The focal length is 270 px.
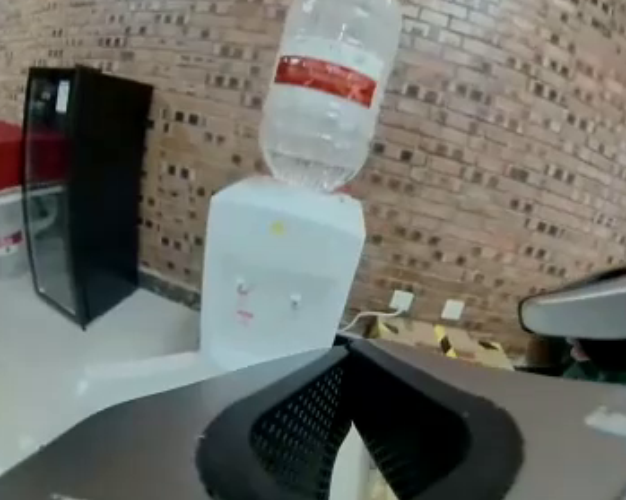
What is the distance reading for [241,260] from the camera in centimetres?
51.5

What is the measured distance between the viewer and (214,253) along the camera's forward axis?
51.8 cm

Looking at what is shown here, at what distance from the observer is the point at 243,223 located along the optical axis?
1.591 ft

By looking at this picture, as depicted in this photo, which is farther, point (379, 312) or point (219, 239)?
point (379, 312)

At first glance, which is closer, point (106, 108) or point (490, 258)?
point (106, 108)

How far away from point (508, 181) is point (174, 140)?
1405 mm

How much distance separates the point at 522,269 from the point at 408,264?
0.540 m

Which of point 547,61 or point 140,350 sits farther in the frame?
point 140,350

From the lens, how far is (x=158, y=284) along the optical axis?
1342 mm

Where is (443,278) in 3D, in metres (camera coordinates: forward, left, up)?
(1.092, -0.555, -0.137)

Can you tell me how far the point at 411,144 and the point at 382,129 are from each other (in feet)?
0.396

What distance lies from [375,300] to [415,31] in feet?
3.616

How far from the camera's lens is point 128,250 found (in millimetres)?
1186

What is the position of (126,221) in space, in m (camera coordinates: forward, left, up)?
(1.120, 0.857, 0.103)

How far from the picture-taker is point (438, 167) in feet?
2.998

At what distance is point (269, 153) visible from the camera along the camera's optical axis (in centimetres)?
50.4

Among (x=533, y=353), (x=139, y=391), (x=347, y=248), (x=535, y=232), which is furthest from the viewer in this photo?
(x=533, y=353)

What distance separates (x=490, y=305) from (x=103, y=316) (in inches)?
69.73

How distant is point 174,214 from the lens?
1.183 m

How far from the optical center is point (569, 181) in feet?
2.721

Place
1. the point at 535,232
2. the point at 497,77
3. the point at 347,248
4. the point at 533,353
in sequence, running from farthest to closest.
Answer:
1. the point at 533,353
2. the point at 535,232
3. the point at 497,77
4. the point at 347,248

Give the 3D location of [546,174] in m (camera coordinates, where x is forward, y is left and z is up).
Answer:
(0.840, -0.946, 0.270)

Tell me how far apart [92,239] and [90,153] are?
1.135 feet
